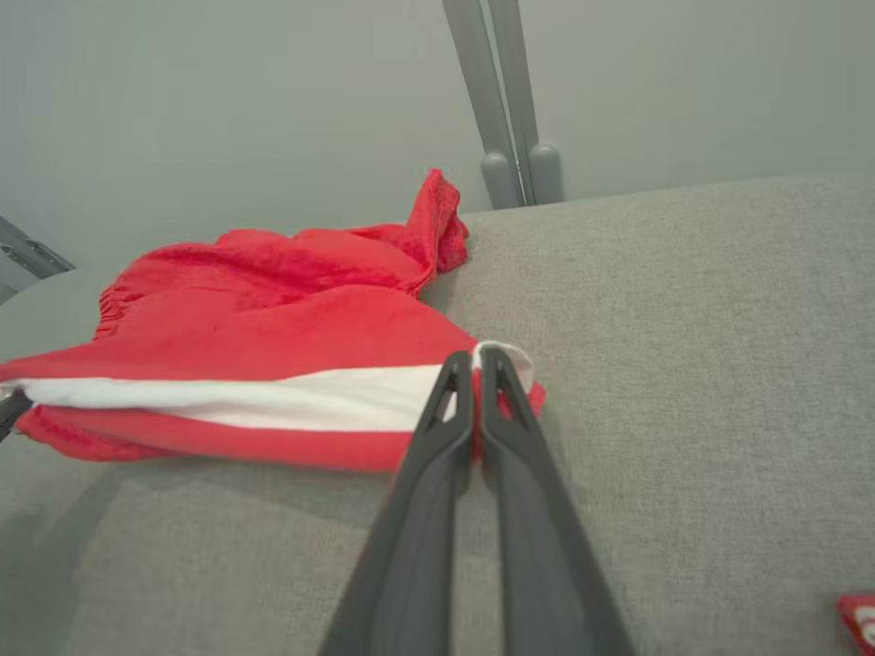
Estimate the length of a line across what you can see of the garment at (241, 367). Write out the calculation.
True size: about 22.7 cm
Opposite edges: (21, 430), (439, 312)
Size in the image = sqrt((439 - 21)^2 + (430 - 312)^2) = 434 px
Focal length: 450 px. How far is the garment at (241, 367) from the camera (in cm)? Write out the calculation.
Distance from the camera = focal length * true size / size in the image = 450 * 22.7 / 434 = 23.5 cm
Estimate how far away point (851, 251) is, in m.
0.257
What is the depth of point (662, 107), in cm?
52.4
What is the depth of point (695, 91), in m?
0.502
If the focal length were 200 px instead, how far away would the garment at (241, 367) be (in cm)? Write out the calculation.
Distance from the camera = focal length * true size / size in the image = 200 * 22.7 / 434 = 10.5 cm
